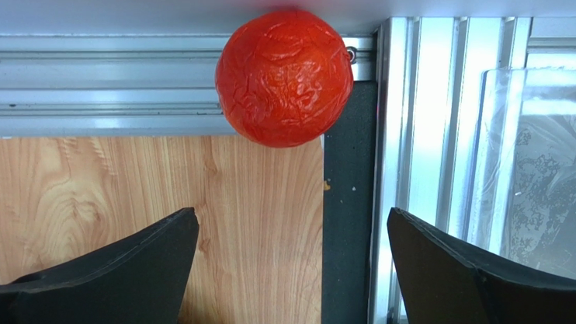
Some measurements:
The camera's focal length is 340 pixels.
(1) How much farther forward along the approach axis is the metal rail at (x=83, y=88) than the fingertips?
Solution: about 118mm
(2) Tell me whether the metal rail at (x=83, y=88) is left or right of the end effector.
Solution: left
